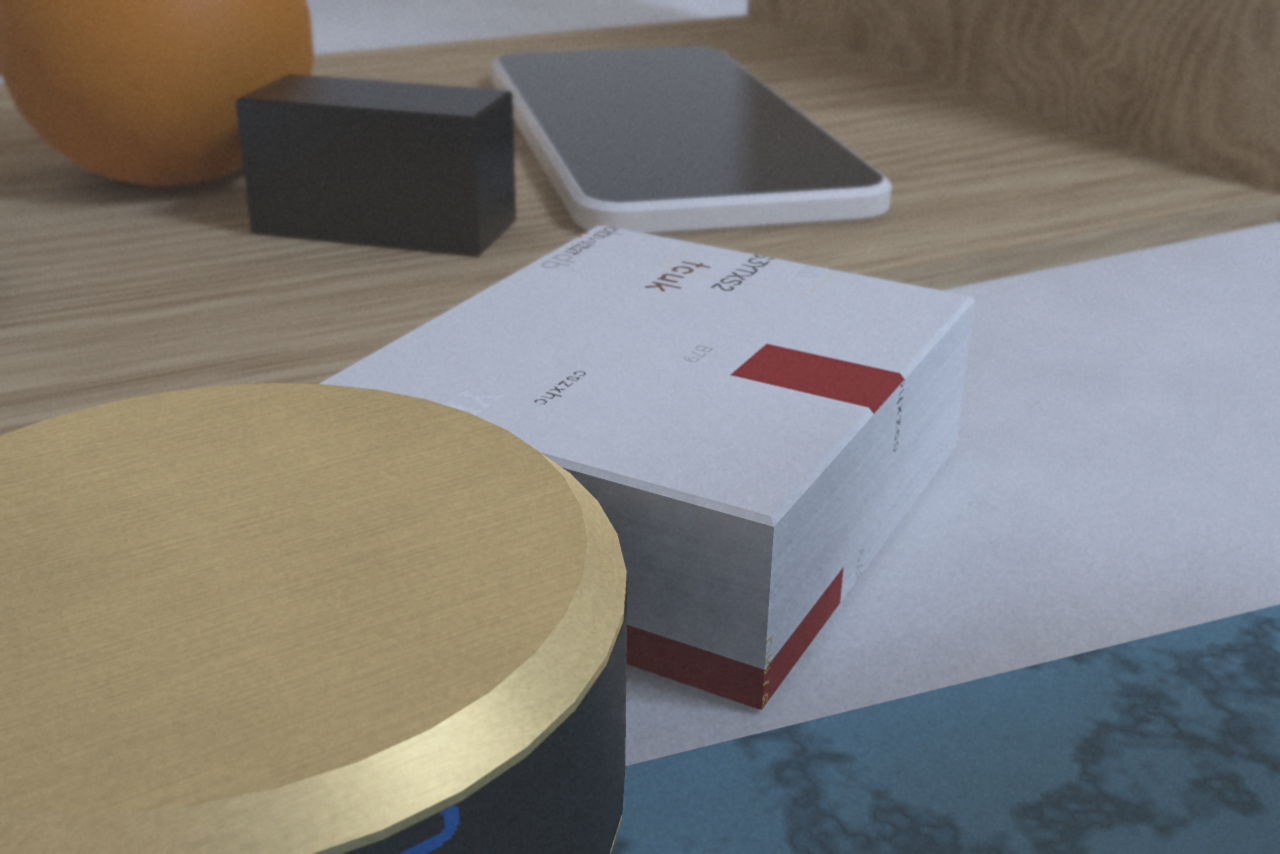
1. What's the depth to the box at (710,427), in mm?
182
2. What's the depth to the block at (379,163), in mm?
293
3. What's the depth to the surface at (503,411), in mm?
185
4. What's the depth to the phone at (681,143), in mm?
348
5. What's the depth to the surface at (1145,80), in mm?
374
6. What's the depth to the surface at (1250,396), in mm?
257
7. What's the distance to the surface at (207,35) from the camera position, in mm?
303
